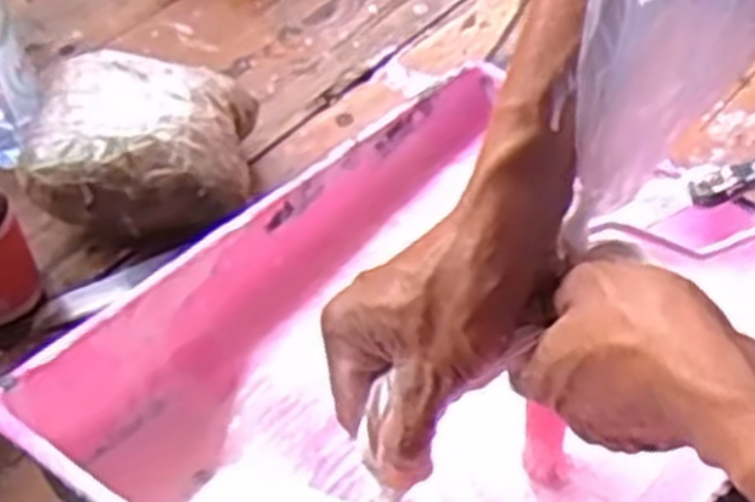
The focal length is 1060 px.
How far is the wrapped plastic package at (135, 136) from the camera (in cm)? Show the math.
Endpoints: (15, 167), (252, 167)
Real size ≈ 13.7 cm
Apparent size = 252 - 15 = 237 px
Depth = focal length · real size / apparent size = 1060 · 13.7 / 237 = 61.3 cm
